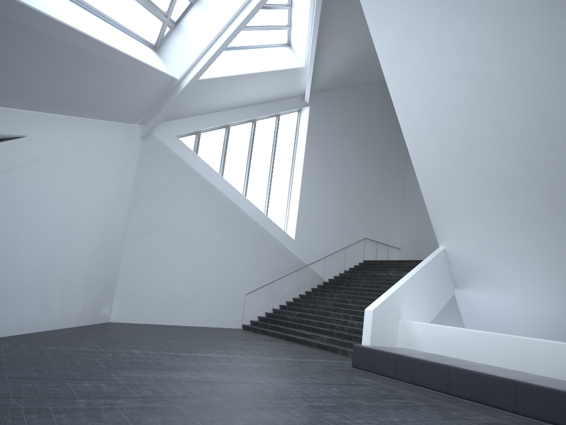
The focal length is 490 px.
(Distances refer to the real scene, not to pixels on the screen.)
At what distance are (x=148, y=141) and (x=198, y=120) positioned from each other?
2175 millimetres

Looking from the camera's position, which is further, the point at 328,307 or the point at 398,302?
the point at 328,307

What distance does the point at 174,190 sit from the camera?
632 inches

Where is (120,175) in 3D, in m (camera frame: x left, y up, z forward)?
(4.56, 1.05, 13.78)

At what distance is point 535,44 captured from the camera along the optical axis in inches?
373

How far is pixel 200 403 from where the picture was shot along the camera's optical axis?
560 cm

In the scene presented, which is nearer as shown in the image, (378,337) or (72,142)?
(72,142)

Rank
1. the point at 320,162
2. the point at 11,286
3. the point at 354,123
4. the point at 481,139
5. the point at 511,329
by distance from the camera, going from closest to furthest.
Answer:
the point at 11,286 < the point at 481,139 < the point at 511,329 < the point at 320,162 < the point at 354,123

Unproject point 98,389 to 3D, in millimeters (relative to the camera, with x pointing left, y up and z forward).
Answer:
(2130, -2047, 5663)

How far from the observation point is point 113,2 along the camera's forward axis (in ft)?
33.7

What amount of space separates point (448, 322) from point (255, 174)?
38.0 ft

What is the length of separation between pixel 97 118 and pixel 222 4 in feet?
14.1

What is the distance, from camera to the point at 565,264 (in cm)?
1305

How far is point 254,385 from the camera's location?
7.12 meters

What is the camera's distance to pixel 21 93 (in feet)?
28.0

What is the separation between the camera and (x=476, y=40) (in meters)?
10.4

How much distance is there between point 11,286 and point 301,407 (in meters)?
6.01

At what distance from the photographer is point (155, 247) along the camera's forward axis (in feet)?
50.7

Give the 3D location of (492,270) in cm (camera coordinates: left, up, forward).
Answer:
(-683, -188, 1597)

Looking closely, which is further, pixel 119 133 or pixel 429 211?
pixel 429 211

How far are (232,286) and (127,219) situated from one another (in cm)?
483

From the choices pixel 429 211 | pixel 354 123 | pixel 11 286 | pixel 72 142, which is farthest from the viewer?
pixel 354 123

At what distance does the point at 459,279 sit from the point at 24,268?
47.5 ft
